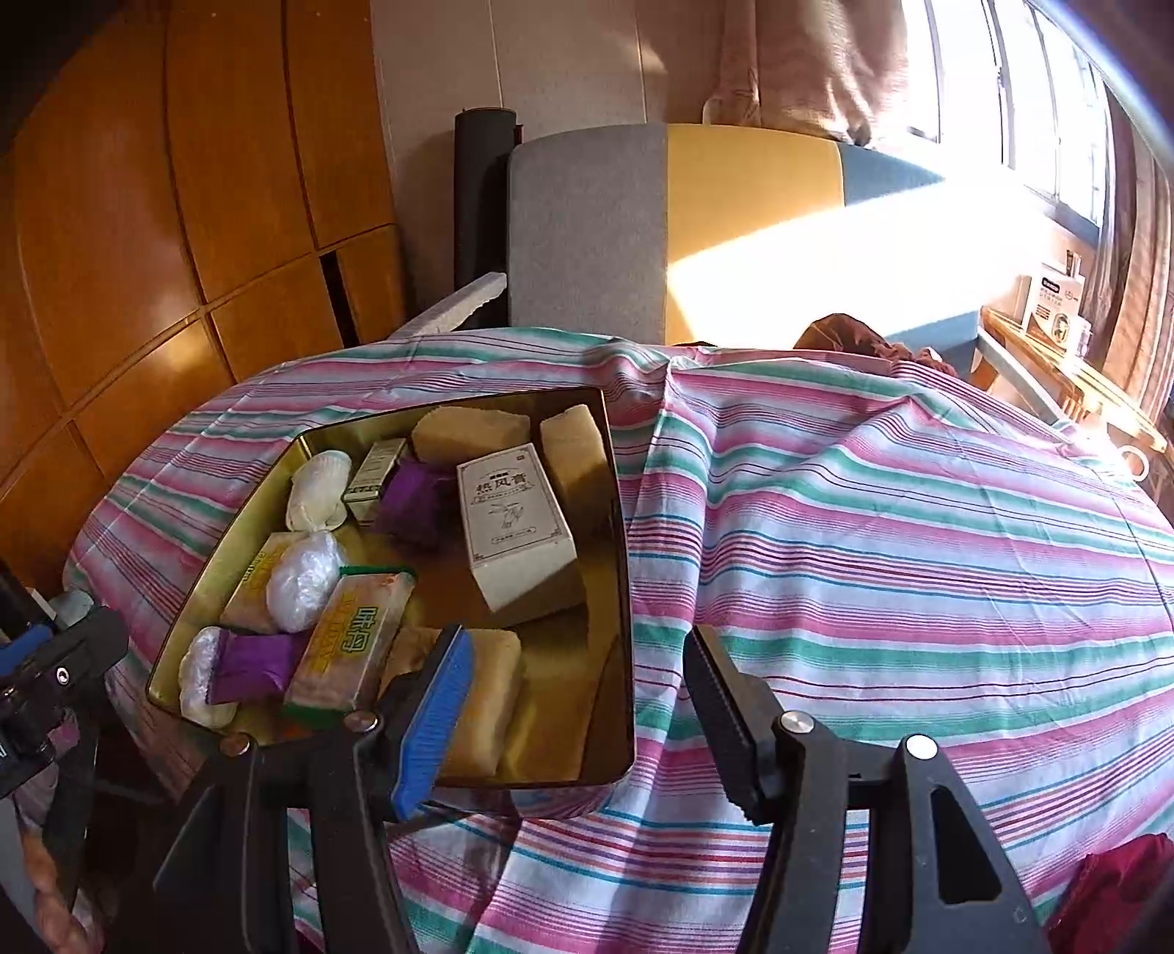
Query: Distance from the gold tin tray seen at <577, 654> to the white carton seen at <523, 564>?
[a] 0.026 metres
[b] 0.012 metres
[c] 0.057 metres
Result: [c]
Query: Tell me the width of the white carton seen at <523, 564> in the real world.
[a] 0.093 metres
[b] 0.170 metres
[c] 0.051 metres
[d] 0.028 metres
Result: [c]
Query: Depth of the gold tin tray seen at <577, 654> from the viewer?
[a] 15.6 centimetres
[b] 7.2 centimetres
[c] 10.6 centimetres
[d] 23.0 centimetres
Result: [d]
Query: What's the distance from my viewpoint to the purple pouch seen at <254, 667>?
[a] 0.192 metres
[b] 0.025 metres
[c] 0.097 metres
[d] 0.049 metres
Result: [a]
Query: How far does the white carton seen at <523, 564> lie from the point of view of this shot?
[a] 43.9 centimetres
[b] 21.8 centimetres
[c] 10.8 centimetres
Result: [b]
